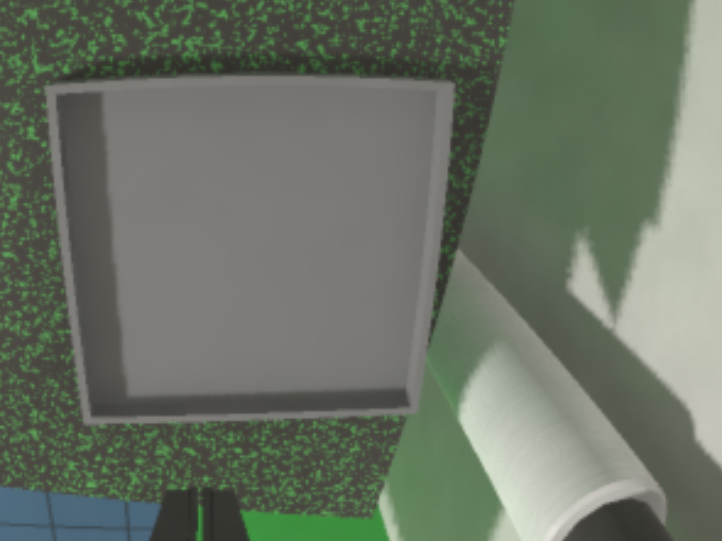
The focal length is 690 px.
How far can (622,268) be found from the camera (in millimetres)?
489

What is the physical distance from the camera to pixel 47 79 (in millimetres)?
235

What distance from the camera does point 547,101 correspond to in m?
0.601

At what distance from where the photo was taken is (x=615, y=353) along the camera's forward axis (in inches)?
19.36

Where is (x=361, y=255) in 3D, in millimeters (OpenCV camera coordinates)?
(0, -6, 288)

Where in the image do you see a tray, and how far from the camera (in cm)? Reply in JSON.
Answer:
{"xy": [250, 241], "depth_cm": 27.5}

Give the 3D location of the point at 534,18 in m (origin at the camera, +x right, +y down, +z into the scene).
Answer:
(0.170, -0.237, 0.614)

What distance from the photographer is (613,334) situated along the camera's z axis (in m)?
0.497

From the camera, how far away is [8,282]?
0.261m

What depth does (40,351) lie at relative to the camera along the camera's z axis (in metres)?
0.275

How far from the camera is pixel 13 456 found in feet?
0.957
